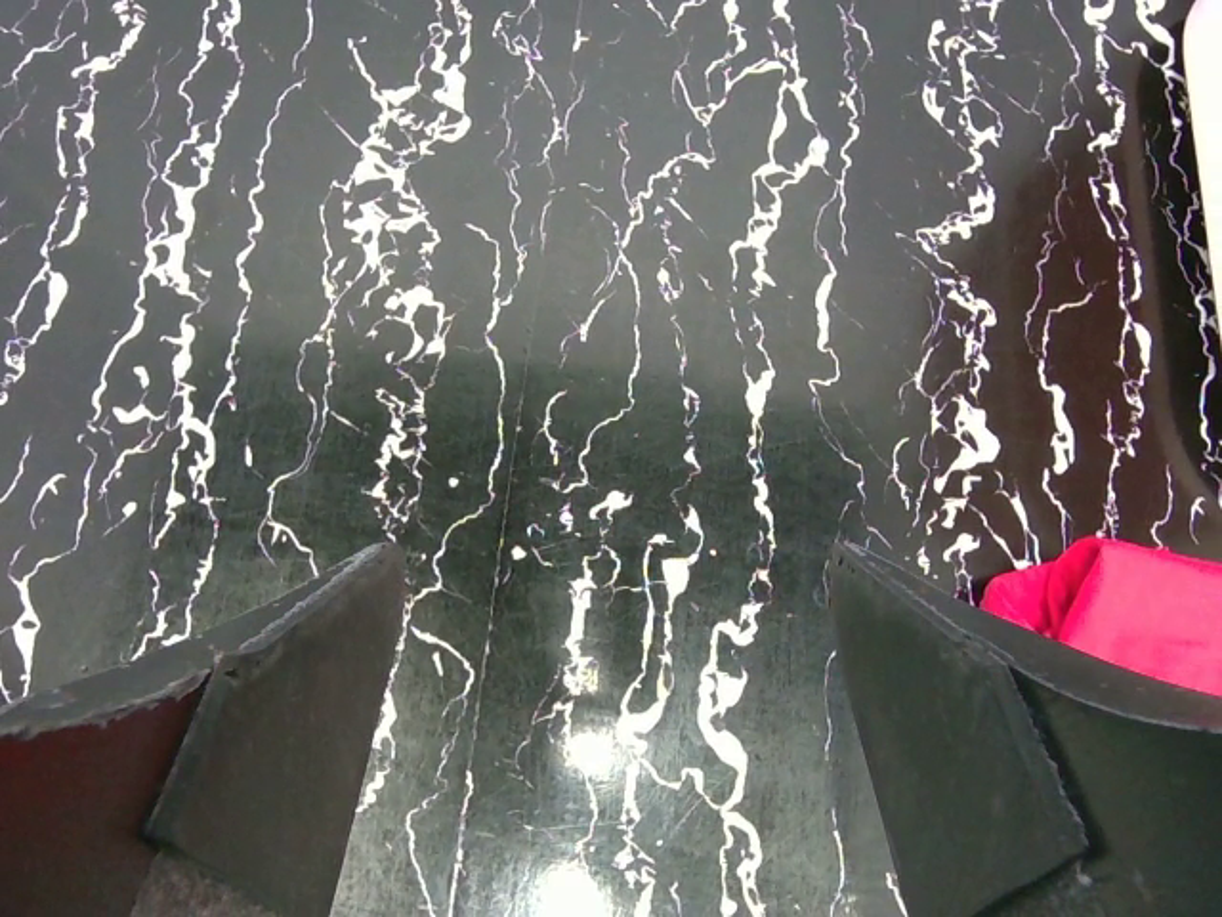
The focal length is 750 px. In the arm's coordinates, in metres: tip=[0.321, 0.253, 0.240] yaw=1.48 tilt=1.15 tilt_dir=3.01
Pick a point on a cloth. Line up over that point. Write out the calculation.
Cloth: at (1135, 606)
Going straight down, the gripper lands at: (581, 633)
Offset right in the image ≈ 0.272 m
Offset up in the image ≈ 0.009 m
Image right, in the arm's axes = (cos(yaw), sin(yaw)) = (cos(1.48), sin(1.48)) = (0.091, 0.996)
Image up, in the arm's axes = (-sin(yaw), cos(yaw)) = (-0.996, 0.091)
Move = offset right · image right + offset up · image up = 0.272 · (0.091, 0.996) + 0.009 · (-0.996, 0.091) = (0.016, 0.272) m
New position = tip + move = (0.321, 0.253) + (0.016, 0.272) = (0.337, 0.525) m
Distance to move = √(0.016² + 0.272²) = 0.272 m
Lined up already (within 0.02 m)? 0.272 ≥ 0.02, so no
